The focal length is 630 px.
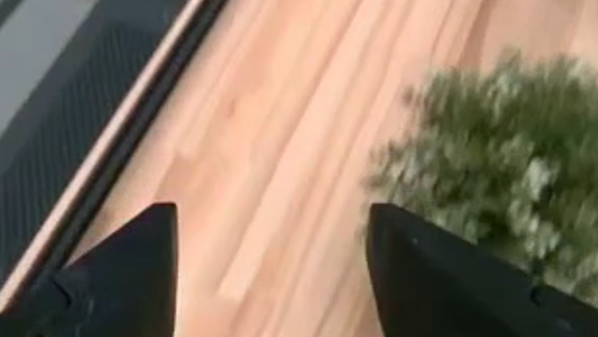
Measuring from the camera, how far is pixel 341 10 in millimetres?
664

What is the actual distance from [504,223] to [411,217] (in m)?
0.275

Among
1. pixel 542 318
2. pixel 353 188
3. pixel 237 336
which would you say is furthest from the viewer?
pixel 353 188

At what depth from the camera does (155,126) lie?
23.64 inches

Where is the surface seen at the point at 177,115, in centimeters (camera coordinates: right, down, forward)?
(-12.1, -5.3, 60.6)

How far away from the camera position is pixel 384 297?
99 millimetres

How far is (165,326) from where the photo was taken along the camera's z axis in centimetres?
9.3

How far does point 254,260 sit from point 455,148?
0.232 m

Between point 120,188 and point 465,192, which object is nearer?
point 465,192

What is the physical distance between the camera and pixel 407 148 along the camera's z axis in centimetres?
39.9

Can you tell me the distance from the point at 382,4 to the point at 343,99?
0.126 metres

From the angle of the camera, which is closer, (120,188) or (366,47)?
(120,188)

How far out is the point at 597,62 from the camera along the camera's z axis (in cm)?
62.7

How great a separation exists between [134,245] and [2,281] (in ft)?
2.294

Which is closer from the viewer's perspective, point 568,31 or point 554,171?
point 554,171

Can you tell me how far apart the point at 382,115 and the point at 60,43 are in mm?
1384

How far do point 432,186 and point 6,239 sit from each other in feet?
1.803

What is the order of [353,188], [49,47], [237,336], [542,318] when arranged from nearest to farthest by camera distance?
1. [542,318]
2. [237,336]
3. [353,188]
4. [49,47]

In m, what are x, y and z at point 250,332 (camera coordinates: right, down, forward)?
(-0.041, 0.131, 0.514)

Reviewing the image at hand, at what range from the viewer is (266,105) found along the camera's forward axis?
61.0cm

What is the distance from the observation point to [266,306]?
0.522 meters

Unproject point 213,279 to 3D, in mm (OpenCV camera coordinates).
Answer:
(-74, 94, 532)

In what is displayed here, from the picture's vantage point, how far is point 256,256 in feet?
1.775
